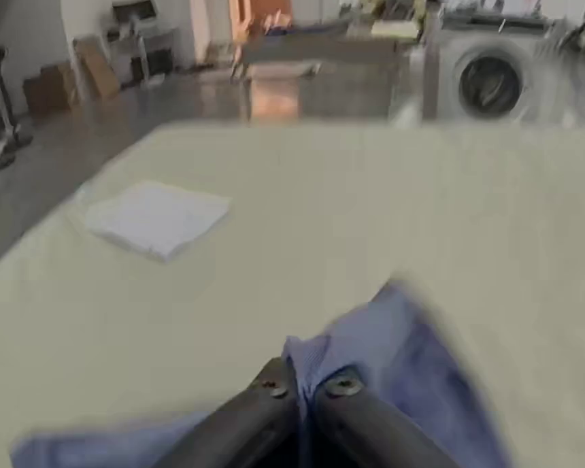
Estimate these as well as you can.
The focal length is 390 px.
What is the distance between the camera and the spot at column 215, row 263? 0.51 metres
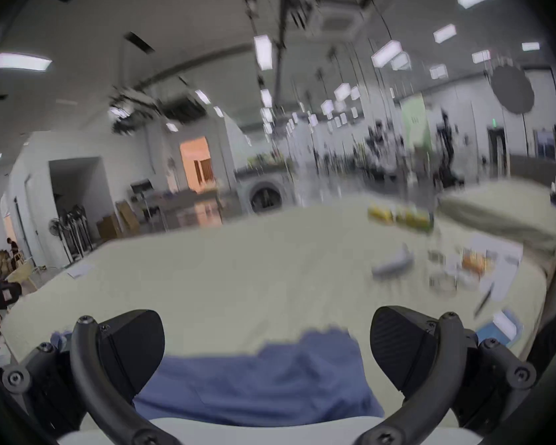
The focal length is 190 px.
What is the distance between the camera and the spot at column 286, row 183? 2.04 metres
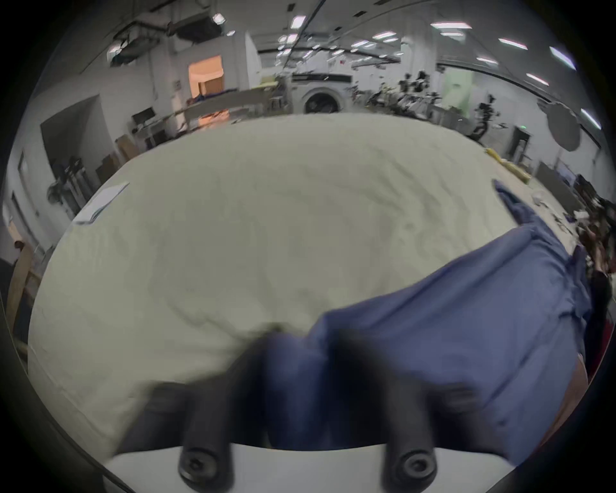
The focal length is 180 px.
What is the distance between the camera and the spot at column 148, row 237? 0.17 metres
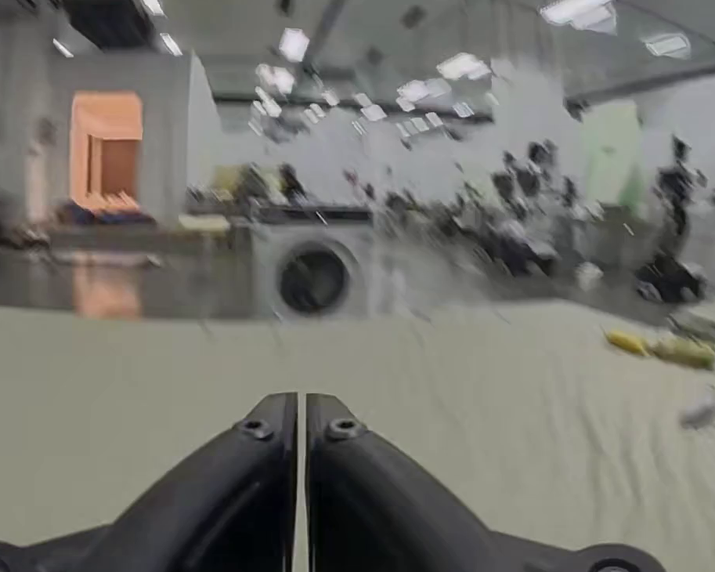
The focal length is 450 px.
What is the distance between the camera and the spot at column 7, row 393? 0.56 metres
